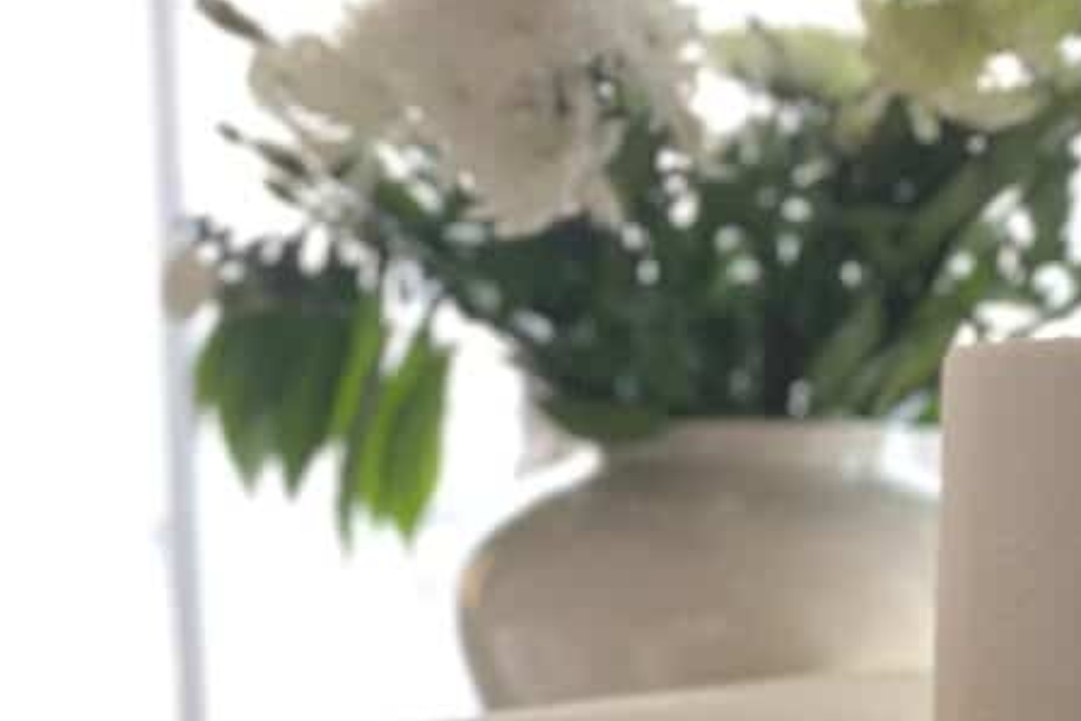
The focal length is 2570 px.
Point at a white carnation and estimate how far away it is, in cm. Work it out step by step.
Position in the image: (529, 59)
Edge pixels: (351, 66), (688, 47)
Size in pixels = √((688 - 351)² + (66 - 47)²) = 338 px
Actual size ≈ 11.5 cm
Distance from the camera = focal length × actual size / size in pixels = 2570 × 11.5 / 338 = 87.4 cm
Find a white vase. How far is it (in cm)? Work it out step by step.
Position in the image: (710, 565)
Edge pixels: (464, 618), (932, 512)
Size in pixels = √((932 - 464)² + (618 - 512)²) = 480 px
Actual size ≈ 18.6 cm
Distance from the camera = focal length × actual size / size in pixels = 2570 × 18.6 / 480 = 99.6 cm
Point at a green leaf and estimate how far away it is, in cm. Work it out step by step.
Position in the image: (394, 442)
Edge pixels: (348, 541), (425, 336)
Size in pixels = √((425 - 348)² + (541 - 336)²) = 219 px
Actual size ≈ 9.5 cm
Distance from the camera = focal length × actual size / size in pixels = 2570 × 9.5 / 219 = 111.5 cm
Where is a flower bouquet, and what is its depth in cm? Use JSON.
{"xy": [717, 191], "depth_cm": 97.4}
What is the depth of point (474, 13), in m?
0.87
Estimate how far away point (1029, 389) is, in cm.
71.1
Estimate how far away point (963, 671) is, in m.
0.75
